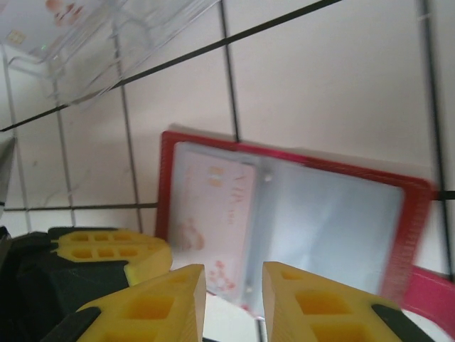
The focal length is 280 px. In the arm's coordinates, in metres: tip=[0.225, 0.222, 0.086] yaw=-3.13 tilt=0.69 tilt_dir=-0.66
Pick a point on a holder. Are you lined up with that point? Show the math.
Holder: pixel (334, 221)
Where the gripper would land if lowered straight down: (303, 230)
Gap right in the image ≈ 0.015 m
Gap up in the image ≈ 0.007 m
Image right, in the arm's axes = (cos(yaw), sin(yaw)) = (cos(-3.13), sin(-3.13)) = (-1.000, -0.012)
Image up, in the arm's axes = (-sin(yaw), cos(yaw)) = (0.012, -1.000)
Move = gap right × image right + gap up × image up = 0.015 × (-1.000, -0.012) + 0.007 × (0.012, -1.000) = (-0.015, -0.007) m
Goal = tip + move = (0.225, 0.222) + (-0.015, -0.007) = (0.210, 0.215) m
Distance to move = √((-0.015)² + (-0.007)²) = 0.017 m
Lined up (within 0.02 m)? 0.017 < 0.02, so yes
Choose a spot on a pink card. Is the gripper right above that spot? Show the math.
Pink card: pixel (213, 214)
Where the gripper would land if lowered straight down: (303, 230)
Gap right in the image ≈ -0.057 m
Gap up in the image ≈ 0.005 m
Image right, in the arm's axes = (cos(yaw), sin(yaw)) = (cos(-3.13), sin(-3.13)) = (-1.000, -0.012)
Image up, in the arm's axes = (-sin(yaw), cos(yaw)) = (0.012, -1.000)
Move = gap right × image right + gap up × image up = -0.057 × (-1.000, -0.012) + 0.005 × (0.012, -1.000) = (0.057, -0.004) m
Goal = tip + move = (0.225, 0.222) + (0.057, -0.004) = (0.282, 0.218) m
Distance to move = √(0.057² + (-0.004)²) = 0.057 m
Lined up (within 0.02 m)? 0.057 ≥ 0.02, so no
